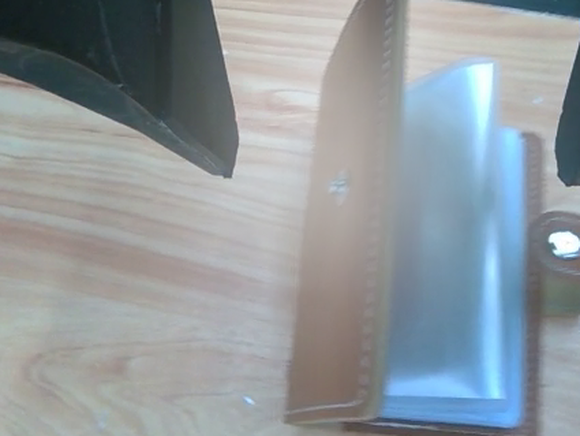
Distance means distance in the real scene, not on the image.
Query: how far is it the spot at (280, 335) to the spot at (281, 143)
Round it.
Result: The actual distance between the spot at (280, 335) and the spot at (281, 143) is close to 7 cm.
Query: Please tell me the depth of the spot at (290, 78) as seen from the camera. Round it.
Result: The spot at (290, 78) appears at a camera distance of 22 cm.
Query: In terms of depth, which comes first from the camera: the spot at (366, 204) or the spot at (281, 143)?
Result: Of the spot at (366, 204) and the spot at (281, 143), nearest the camera position is the spot at (366, 204).
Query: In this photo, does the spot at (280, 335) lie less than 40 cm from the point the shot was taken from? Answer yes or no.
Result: yes
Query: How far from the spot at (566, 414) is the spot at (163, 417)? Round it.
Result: Between the spot at (163, 417) and the spot at (566, 414), the distance is 12 cm.
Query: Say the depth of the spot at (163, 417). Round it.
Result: The spot at (163, 417) has a depth from the camera of 19 cm.
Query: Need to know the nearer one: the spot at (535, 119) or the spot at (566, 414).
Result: The spot at (535, 119) and the spot at (566, 414) differ in depth, and the closer of them is the spot at (566, 414).
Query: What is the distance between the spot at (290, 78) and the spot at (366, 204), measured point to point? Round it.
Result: As the crow flies, the spot at (290, 78) to the spot at (366, 204) is 10 cm.
